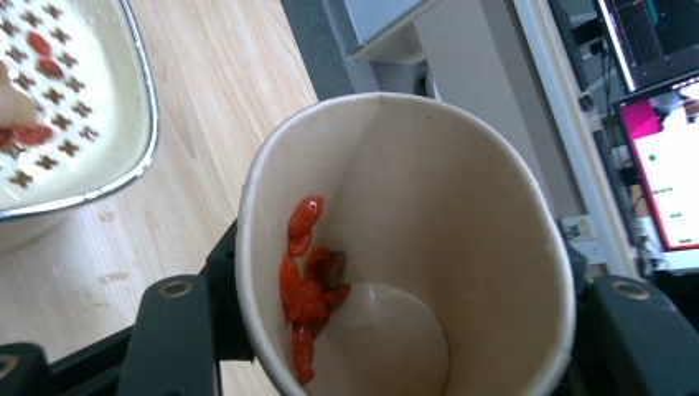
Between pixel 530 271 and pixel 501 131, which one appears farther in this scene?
pixel 501 131

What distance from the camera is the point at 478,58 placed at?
1295mm

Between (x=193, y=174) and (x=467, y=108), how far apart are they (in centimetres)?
125.4

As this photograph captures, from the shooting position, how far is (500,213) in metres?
0.091

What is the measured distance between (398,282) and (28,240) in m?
0.234

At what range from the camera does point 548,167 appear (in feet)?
4.042

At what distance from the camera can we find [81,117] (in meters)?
0.169

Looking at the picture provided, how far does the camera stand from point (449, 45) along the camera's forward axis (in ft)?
4.434

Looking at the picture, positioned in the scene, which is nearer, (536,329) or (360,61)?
(536,329)

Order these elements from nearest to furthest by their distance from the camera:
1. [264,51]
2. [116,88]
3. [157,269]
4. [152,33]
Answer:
[116,88]
[157,269]
[152,33]
[264,51]

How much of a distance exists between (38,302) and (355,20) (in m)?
1.590

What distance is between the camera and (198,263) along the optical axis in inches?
11.67

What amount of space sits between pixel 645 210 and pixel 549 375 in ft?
5.775

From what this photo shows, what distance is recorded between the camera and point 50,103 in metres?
0.162

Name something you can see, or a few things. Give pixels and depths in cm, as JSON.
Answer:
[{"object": "lit monitor", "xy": [658, 165], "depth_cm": 133.6}]

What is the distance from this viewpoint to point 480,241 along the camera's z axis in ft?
0.323

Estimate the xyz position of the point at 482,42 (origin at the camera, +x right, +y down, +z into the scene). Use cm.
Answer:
(48.2, -56.1, 127.2)

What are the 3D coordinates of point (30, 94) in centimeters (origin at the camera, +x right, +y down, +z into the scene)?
(-14.1, -4.6, 15.7)
